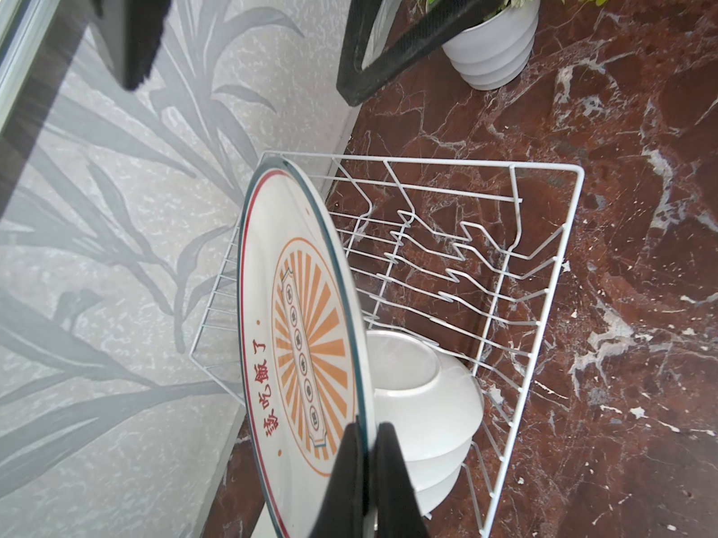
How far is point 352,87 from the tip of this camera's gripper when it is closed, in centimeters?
14.7

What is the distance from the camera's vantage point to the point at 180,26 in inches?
15.09

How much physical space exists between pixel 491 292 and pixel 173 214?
43.5 centimetres

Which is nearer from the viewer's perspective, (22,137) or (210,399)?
(22,137)

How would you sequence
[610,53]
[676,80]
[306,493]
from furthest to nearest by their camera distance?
1. [610,53]
2. [676,80]
3. [306,493]

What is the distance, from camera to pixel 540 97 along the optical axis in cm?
38.9

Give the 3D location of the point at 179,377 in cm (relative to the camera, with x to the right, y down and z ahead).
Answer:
(-28.3, 16.1, 49.3)

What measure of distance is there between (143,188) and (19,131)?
4.29 inches

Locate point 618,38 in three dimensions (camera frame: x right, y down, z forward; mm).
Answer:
(317, -263, 352)

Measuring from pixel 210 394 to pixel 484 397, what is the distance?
1.487 ft

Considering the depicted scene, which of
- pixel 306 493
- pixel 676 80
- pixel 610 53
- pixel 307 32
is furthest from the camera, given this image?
pixel 307 32

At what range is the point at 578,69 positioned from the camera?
370mm

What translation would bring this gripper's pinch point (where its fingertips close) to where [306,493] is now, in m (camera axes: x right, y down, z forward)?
(-0.033, 0.067, 0.077)

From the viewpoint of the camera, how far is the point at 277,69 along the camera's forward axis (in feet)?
1.59

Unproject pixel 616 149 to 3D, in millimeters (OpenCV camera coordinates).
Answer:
(292, -126, 327)

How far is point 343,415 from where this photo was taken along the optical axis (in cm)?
13.8

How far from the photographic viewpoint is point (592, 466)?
0.28 metres

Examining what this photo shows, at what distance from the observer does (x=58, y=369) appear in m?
0.38

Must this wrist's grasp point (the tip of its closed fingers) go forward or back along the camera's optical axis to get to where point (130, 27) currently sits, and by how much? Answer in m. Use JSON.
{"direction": "back", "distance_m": 0.023}

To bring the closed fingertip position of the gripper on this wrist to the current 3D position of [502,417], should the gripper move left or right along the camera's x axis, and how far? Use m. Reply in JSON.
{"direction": "right", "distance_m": 0.156}

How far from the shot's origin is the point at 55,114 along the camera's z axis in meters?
0.33

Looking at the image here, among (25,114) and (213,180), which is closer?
(25,114)

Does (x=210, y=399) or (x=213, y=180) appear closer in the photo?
(x=213, y=180)

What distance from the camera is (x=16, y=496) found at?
380 mm

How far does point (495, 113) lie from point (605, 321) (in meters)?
0.29

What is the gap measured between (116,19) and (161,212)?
40.4 cm

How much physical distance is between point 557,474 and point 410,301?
23.4 cm
